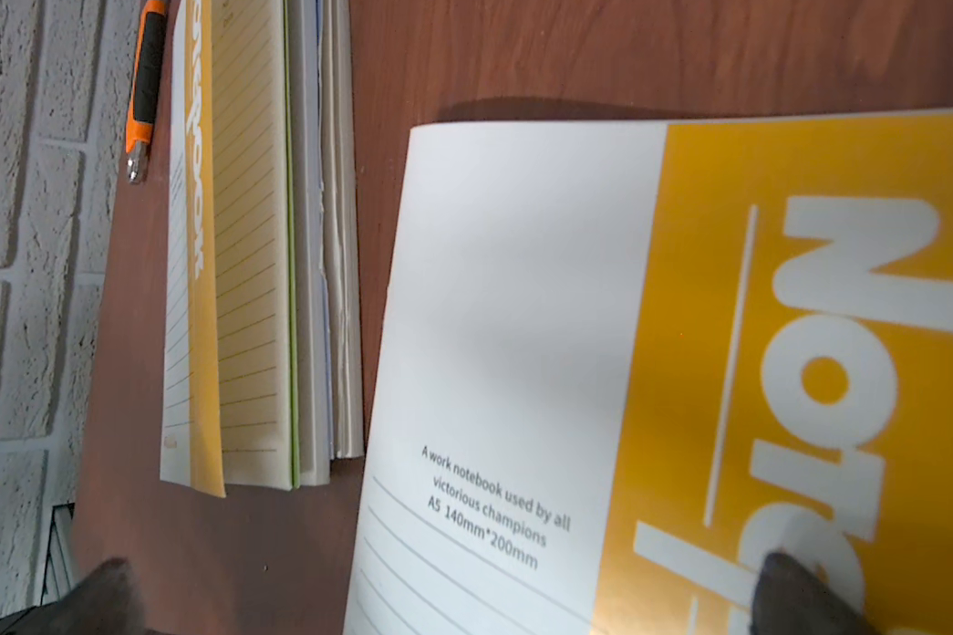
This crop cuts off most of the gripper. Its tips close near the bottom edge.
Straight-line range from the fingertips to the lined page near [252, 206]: 16.2 centimetres.
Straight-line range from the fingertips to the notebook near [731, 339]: 6.1 centimetres.
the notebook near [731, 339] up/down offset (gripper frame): Up by 2.7 centimetres.
